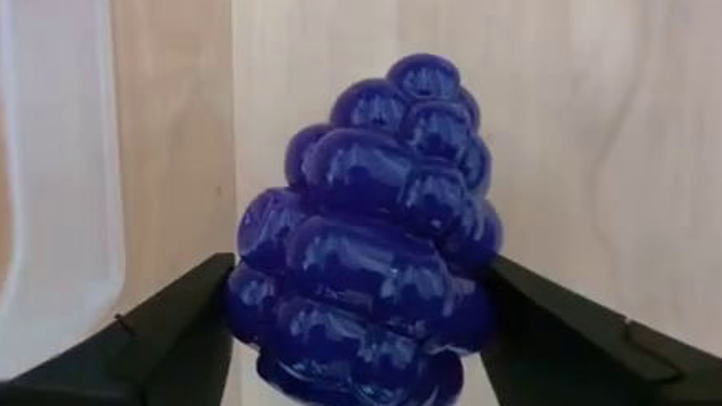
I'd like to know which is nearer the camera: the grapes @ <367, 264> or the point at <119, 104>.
the grapes @ <367, 264>

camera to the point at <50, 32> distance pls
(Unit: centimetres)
15.1 centimetres

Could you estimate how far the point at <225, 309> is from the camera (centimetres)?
8.9 centimetres

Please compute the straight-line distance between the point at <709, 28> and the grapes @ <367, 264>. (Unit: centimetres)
13.2 centimetres

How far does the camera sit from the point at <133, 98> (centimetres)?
15.4 centimetres

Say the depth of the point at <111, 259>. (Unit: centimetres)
16.0 centimetres

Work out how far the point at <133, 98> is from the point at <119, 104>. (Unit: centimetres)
0.5 centimetres

